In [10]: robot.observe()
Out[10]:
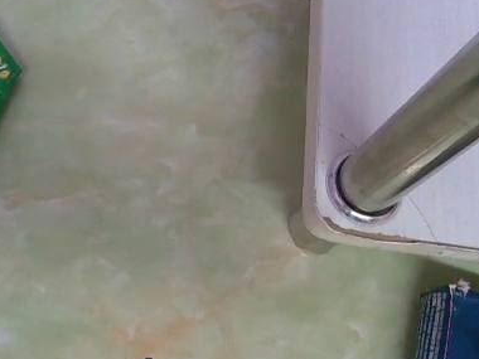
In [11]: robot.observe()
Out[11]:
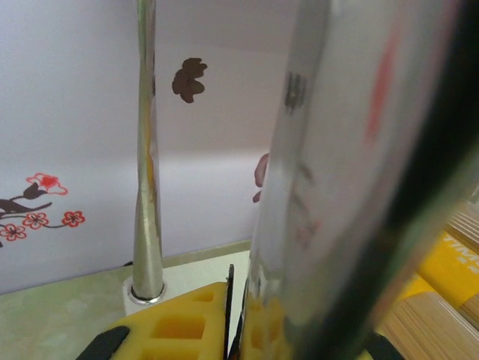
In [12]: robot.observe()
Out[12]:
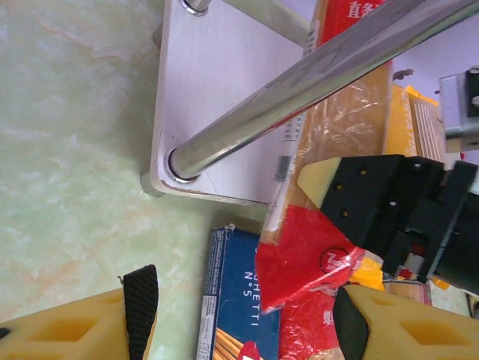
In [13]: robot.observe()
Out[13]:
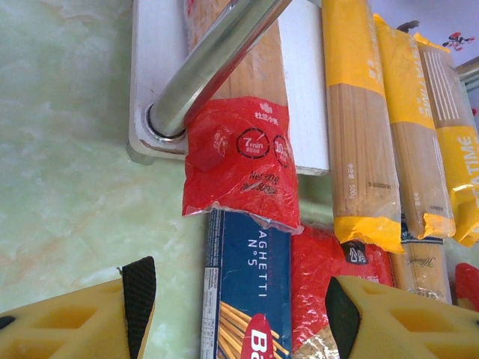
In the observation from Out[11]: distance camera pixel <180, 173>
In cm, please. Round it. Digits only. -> 33
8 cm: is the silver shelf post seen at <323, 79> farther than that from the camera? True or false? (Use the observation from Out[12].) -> True
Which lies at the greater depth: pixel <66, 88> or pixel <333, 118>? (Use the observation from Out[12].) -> pixel <66, 88>
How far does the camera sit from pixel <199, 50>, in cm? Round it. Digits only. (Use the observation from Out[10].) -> 28
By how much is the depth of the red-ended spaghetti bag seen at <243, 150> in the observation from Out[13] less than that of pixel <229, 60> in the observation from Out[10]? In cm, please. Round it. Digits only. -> 11
